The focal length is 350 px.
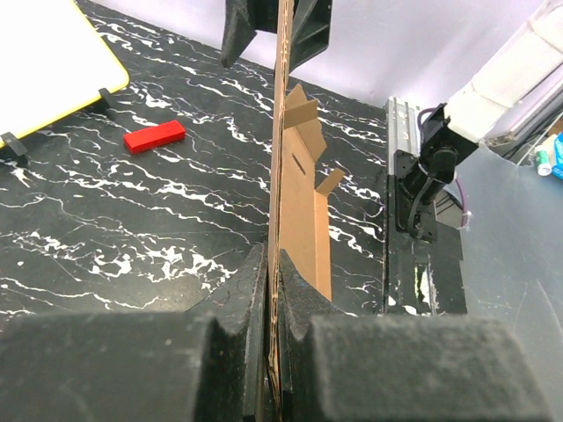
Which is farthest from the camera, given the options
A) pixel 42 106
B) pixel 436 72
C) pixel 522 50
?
pixel 436 72

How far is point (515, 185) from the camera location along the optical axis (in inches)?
28.01

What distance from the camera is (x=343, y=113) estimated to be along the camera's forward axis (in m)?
0.70

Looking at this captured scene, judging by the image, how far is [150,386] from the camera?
3.0 centimetres

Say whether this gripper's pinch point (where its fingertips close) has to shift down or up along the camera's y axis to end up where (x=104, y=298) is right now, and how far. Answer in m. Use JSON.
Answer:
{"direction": "down", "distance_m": 0.071}

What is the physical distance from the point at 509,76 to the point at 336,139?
287mm

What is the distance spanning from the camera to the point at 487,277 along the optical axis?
1.730ft

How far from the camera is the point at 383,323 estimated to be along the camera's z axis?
3.3cm

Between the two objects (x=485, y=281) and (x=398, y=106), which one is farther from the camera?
(x=398, y=106)

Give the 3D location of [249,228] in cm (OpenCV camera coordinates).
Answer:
(-3.5, 2.0, 46.5)

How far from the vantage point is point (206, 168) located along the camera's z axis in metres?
0.51

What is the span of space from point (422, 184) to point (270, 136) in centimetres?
26.3

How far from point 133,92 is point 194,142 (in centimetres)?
14.8

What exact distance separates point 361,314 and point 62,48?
546mm

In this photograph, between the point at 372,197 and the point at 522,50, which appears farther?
the point at 372,197

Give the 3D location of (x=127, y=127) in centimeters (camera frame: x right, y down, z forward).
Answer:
(-22.3, -13.1, 51.9)

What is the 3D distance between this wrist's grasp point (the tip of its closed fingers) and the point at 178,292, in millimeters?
268

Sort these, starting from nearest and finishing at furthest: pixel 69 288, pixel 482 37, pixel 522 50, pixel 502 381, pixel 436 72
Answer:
pixel 502 381 < pixel 69 288 < pixel 522 50 < pixel 482 37 < pixel 436 72

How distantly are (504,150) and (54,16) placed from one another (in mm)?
893

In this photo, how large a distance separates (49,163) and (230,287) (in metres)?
0.45

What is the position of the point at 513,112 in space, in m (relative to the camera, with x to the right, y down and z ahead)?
(0.525, -0.223, 0.751)

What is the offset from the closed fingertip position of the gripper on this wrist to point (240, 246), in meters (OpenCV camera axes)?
(-0.043, 0.024, 0.294)

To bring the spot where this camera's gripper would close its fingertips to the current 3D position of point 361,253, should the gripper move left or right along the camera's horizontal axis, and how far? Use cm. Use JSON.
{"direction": "right", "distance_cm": 12.4}

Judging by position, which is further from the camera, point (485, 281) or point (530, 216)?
point (530, 216)

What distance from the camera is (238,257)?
43.3 centimetres

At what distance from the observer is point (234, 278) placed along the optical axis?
4.19 inches

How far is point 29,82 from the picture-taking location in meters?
0.44
